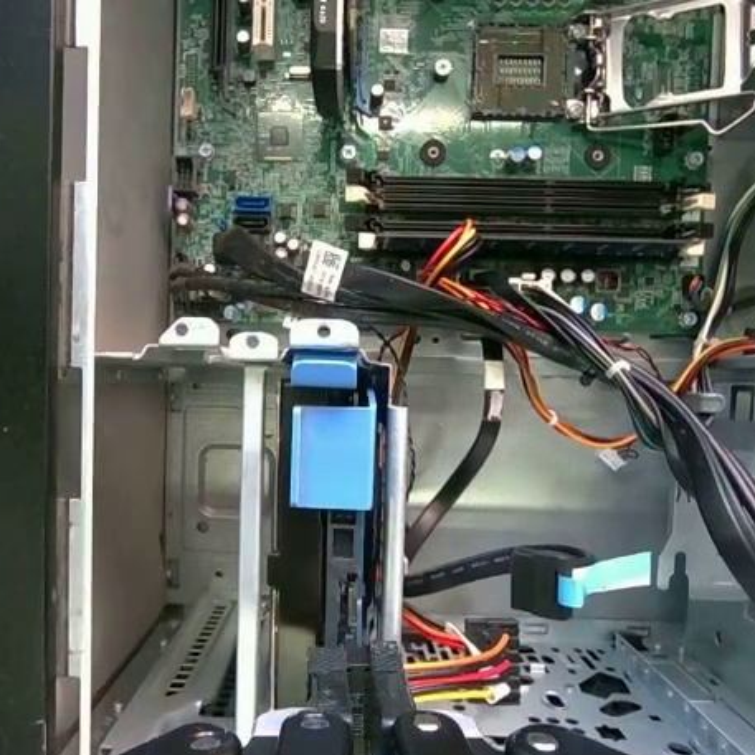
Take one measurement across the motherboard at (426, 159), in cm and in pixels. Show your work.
Real size ~ 24.3 cm
Edges: (175, 150), (706, 170)
Size in the image = sqrt((706 - 175)**2 + (170 - 150)**2) = 531 px
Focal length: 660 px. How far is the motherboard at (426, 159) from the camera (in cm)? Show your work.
Depth = focal length * real size / size in the image = 660 * 24.3 / 531 = 30.2 cm
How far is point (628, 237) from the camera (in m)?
0.289
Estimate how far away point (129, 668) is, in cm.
24.5
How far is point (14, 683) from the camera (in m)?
0.154
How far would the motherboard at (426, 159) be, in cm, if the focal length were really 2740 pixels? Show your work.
Depth = focal length * real size / size in the image = 2740 * 24.3 / 531 = 125.4 cm
